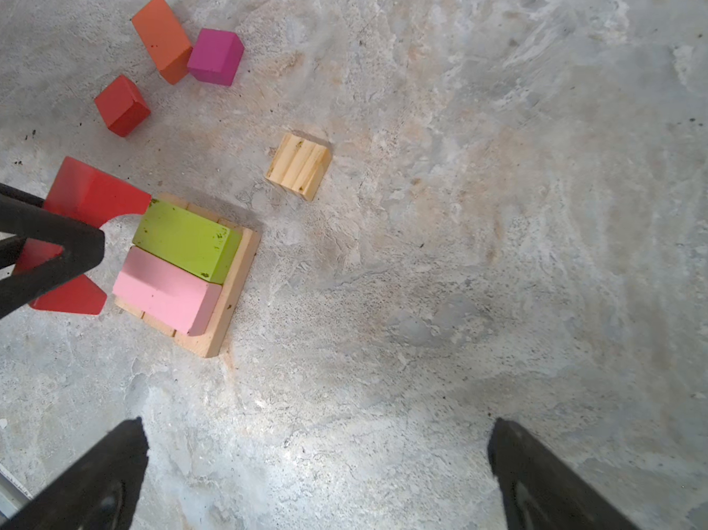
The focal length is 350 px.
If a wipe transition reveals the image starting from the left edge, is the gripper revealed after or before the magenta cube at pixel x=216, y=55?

after

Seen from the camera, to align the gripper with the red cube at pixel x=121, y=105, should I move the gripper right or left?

left

